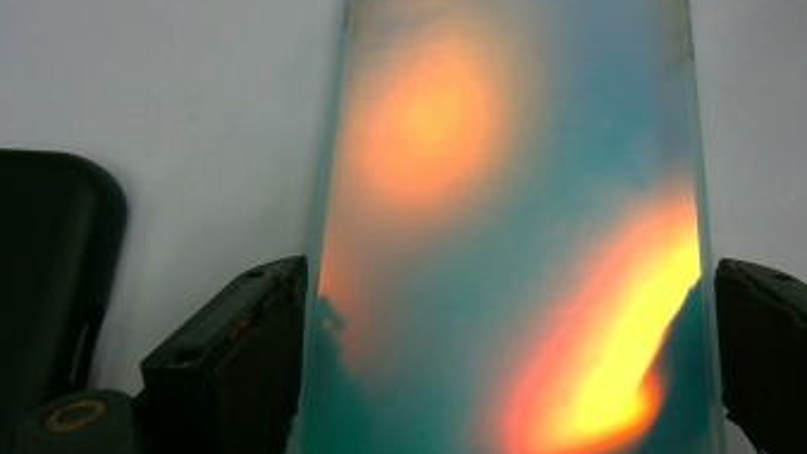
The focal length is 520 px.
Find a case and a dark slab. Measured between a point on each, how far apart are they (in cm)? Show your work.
Case: at (509, 259), depth ≈ 9.2 cm
Dark slab: at (20, 333), depth ≈ 9.2 cm
Offset across the image ≈ 8.9 cm
Depth offset = 9.2 − 9.2 = 0.0 cm
Distance = √(offset across the image² + depth offset²) = √(8.9² + 0.0²) = 8.9 cm
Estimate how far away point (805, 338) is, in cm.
6.7
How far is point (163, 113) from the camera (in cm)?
11.4
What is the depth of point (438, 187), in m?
0.095
